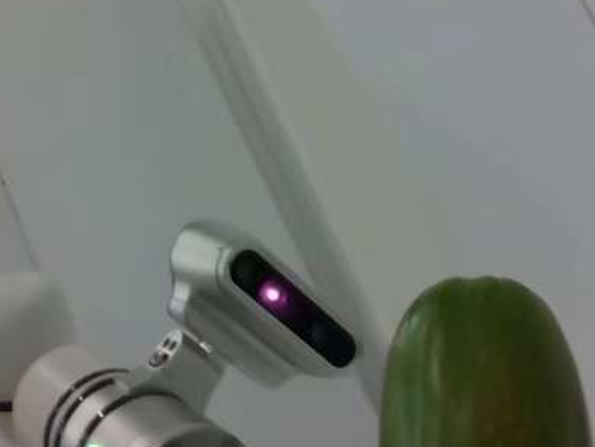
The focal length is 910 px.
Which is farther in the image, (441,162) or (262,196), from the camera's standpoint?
(262,196)

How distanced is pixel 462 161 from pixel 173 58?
612mm

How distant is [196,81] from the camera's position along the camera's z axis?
1.241 meters

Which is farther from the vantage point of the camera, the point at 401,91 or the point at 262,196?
the point at 262,196

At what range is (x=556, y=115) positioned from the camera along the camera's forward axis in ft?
1.972

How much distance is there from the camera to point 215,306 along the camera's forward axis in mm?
424

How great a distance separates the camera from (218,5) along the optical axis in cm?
115.0

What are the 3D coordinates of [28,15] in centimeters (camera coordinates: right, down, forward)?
(-37.0, -28.5, 124.8)

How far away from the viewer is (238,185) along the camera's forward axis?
1.238 meters

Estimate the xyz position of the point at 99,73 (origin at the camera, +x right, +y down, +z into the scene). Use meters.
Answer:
(-0.272, -0.206, 1.246)

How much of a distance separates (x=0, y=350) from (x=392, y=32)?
428mm

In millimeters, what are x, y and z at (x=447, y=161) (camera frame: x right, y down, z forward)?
(124, -52, 765)

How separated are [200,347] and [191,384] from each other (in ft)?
0.057

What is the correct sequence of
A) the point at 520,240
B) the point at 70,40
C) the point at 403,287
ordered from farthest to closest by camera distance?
the point at 70,40, the point at 403,287, the point at 520,240

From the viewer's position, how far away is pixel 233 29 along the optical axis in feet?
3.722

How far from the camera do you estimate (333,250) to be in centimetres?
114.0

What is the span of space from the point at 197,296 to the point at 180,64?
863 mm

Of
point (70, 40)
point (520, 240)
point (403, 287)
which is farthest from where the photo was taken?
point (70, 40)

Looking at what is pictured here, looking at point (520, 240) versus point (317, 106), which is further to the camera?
point (317, 106)

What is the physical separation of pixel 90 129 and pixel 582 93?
820 mm

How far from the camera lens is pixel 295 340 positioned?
1.419 feet

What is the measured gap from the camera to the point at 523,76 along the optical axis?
61.5cm

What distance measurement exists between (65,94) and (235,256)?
0.898 metres
